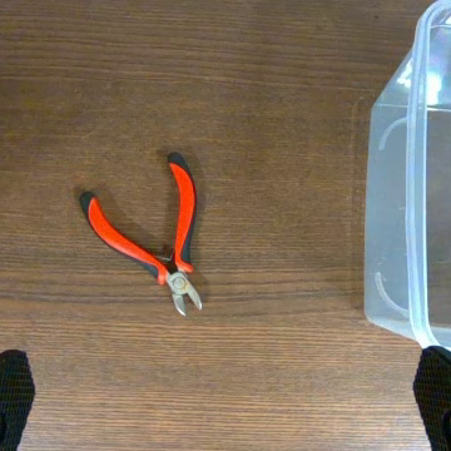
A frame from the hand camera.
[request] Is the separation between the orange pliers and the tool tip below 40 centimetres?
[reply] yep
